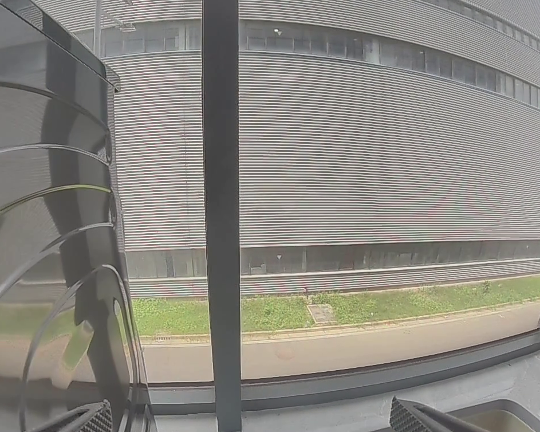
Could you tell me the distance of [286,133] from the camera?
724 millimetres

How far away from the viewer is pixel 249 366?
820 mm

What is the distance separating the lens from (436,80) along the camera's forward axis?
2.520 feet

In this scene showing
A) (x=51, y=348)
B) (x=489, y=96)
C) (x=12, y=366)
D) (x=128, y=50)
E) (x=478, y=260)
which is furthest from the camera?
(x=478, y=260)

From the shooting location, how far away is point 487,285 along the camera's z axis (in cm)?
94.6

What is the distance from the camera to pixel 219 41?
52.9cm

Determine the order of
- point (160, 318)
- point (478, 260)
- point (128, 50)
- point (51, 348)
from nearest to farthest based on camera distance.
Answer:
point (51, 348) < point (128, 50) < point (160, 318) < point (478, 260)

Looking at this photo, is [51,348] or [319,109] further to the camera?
[319,109]

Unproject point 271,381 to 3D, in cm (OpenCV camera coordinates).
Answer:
(1.2, 51.1, 83.2)

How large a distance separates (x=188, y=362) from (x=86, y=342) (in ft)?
1.944

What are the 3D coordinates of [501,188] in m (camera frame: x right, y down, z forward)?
(0.790, -0.115, 0.881)

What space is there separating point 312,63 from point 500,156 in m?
0.694

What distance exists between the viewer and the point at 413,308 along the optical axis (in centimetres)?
89.4

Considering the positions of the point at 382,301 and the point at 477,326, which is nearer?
the point at 382,301

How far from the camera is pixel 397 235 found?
83.1 centimetres

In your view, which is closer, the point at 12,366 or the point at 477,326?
the point at 12,366

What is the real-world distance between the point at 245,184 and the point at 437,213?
0.582m

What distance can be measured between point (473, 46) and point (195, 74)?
0.831 m

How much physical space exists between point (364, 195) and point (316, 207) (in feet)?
0.450

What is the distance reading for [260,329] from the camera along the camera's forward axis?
0.806m

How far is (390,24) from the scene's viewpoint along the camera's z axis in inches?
28.23

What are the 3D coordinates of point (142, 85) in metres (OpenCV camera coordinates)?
(-0.285, -0.309, 0.628)

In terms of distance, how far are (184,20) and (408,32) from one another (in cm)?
58.7
